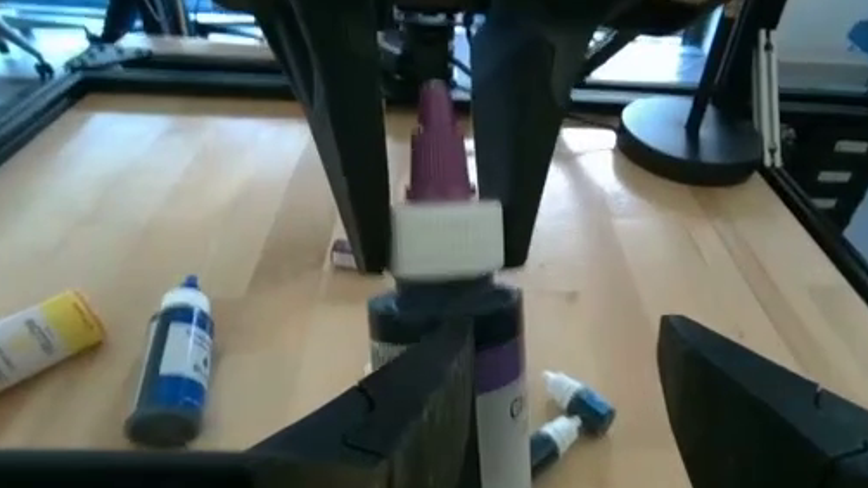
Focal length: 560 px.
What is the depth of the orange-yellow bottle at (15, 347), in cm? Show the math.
Physical span ≈ 3.5 cm
Opposite edges: (2, 319), (30, 377)
Span in pixels = √((30 - 2)² + (377 - 319)²) = 64 px
Depth = focal length × physical span / span in pixels = 560 × 3.5 / 64 = 30.6 cm
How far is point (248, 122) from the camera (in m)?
0.587
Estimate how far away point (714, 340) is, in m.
0.093
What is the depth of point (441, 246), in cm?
11.6
